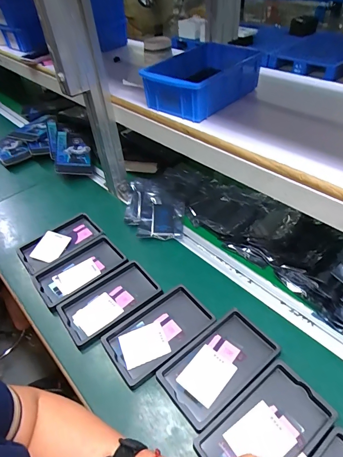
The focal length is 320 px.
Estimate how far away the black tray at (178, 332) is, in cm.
49.1
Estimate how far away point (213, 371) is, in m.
0.440
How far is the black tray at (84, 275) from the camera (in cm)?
59.5
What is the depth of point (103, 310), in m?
0.533
